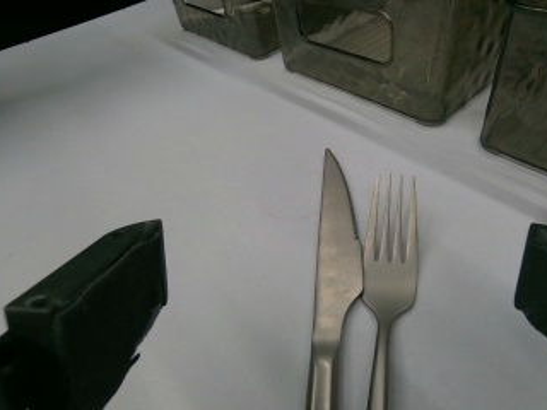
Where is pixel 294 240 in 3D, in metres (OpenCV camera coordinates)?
(0.011, 0.017, 0.183)

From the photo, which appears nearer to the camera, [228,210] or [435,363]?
[435,363]

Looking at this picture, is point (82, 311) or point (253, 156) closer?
point (82, 311)

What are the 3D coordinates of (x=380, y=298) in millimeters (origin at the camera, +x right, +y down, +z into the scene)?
(44, 38, 150)

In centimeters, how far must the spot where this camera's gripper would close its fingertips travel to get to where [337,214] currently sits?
7.5

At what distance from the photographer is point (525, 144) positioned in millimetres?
177

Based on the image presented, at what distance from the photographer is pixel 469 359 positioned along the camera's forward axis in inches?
5.04

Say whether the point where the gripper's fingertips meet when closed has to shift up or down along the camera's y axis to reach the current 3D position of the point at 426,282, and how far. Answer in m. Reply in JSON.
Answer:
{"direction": "down", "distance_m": 0.024}

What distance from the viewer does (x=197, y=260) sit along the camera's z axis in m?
0.187

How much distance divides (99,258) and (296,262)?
111mm

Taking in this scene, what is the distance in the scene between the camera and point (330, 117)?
24.8cm

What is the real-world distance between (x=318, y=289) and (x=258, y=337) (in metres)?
0.032

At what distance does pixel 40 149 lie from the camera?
0.960 feet

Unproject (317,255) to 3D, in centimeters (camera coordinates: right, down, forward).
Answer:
(2.1, 2.4, 17.3)

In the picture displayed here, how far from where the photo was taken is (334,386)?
0.131 m

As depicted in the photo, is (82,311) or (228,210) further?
(228,210)

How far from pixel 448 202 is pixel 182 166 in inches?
6.32

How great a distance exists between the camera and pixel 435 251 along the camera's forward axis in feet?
0.527

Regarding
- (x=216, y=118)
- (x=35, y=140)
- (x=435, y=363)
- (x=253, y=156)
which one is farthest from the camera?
(x=35, y=140)

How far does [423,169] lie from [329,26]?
0.122 meters

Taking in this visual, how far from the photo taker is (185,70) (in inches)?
13.48

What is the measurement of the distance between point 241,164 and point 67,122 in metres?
0.176

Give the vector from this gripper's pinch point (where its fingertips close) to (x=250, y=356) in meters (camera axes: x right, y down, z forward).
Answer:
(-0.026, 0.051, 0.036)

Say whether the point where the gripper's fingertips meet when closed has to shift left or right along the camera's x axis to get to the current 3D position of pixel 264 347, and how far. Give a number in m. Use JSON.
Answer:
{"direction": "left", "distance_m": 0.021}

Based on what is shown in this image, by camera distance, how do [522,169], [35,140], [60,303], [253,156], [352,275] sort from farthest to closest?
[35,140] > [253,156] > [522,169] > [352,275] > [60,303]

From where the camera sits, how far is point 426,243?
165 mm

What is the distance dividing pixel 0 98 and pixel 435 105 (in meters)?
0.395
